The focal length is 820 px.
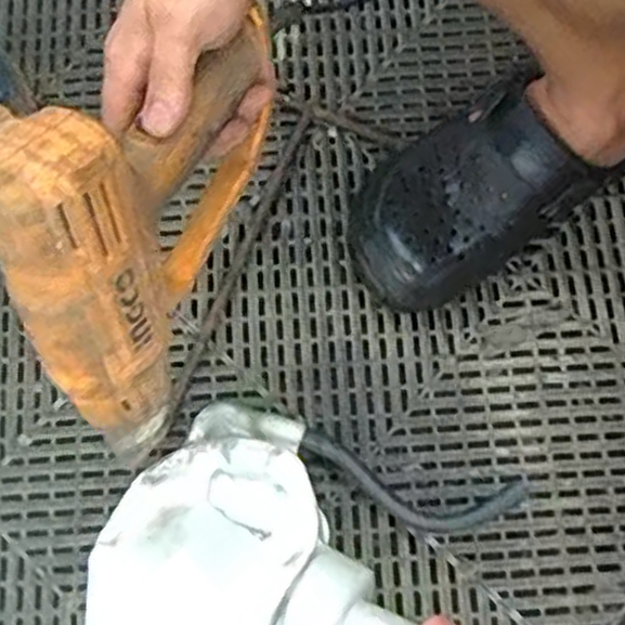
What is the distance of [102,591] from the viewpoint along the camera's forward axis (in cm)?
52.5

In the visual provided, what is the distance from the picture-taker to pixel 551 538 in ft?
1.94

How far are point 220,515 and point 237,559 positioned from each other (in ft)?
0.10

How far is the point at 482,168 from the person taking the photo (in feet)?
1.93

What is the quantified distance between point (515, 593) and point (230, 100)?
0.39m

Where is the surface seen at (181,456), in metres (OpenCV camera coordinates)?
(-0.090, 0.098, 0.562)

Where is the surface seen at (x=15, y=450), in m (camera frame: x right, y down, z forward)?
(-0.223, 0.103, 0.615)

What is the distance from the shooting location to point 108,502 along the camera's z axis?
1.970ft

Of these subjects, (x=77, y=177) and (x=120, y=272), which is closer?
(x=77, y=177)

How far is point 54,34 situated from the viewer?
69.6 centimetres

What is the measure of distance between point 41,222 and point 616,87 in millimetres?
371

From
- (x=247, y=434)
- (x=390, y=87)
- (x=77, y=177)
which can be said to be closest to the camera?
(x=77, y=177)

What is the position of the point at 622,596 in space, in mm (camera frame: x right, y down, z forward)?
(217, 198, 583)

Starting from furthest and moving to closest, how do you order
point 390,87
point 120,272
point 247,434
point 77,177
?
point 390,87 > point 247,434 > point 120,272 > point 77,177

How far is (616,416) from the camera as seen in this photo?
24.13 inches

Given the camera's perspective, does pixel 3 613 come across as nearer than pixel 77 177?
No

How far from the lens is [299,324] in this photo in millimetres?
634

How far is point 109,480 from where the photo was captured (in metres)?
0.60

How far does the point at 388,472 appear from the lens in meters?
0.61

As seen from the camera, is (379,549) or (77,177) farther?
(379,549)

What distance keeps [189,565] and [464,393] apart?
9.26 inches

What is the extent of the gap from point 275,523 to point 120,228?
241 millimetres

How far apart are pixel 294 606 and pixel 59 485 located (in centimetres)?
21.5
